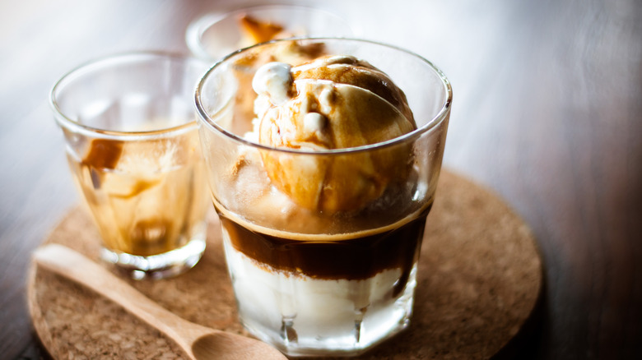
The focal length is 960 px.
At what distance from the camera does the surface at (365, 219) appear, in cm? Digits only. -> 29.5
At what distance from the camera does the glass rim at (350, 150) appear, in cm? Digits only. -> 27.7
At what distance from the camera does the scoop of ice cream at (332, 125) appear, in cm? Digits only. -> 28.9
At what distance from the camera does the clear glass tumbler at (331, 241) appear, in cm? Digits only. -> 29.6
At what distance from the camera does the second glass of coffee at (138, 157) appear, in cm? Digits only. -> 35.5
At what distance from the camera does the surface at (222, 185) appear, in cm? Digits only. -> 31.1
